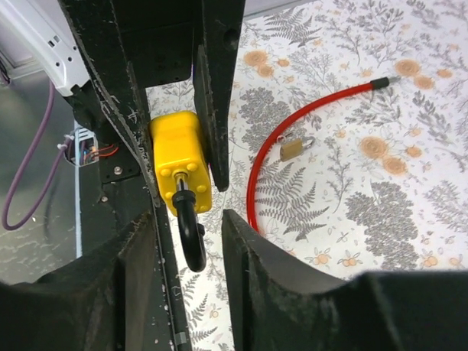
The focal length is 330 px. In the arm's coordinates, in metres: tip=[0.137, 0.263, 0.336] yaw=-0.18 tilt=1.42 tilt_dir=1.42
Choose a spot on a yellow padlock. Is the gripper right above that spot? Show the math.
Yellow padlock: pixel (176, 131)
Where the gripper would land: (187, 214)
Error right in the image: about -0.004 m
Error up in the image: about 0.041 m
Image right, in the arm's axes = (cos(yaw), sin(yaw)) = (cos(-0.18), sin(-0.18)) = (0.984, -0.179)
Image up, in the arm's axes = (-sin(yaw), cos(yaw)) = (0.179, 0.984)
Move = error right * image right + error up * image up = -0.004 * (0.984, -0.179) + 0.041 * (0.179, 0.984) = (0.003, 0.041) m
Goal = tip + move = (0.137, 0.263) + (0.003, 0.041) = (0.140, 0.304) m
Distance to move = sqrt(0.003^2 + 0.041^2) = 0.041 m
Lined up (within 0.02 m)? 0.041 >= 0.02, so no
